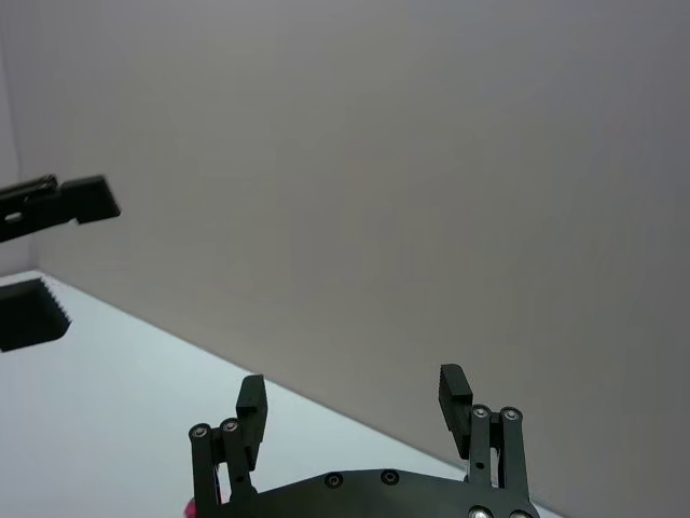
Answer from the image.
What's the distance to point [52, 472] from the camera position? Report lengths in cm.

Approx. 42 cm.

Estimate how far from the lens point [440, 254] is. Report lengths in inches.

Approx. 16 in.

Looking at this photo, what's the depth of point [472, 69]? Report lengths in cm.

Approx. 34 cm.

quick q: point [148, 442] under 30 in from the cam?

Yes.

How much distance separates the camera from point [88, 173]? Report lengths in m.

Approx. 0.68 m.

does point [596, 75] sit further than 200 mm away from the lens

Yes.

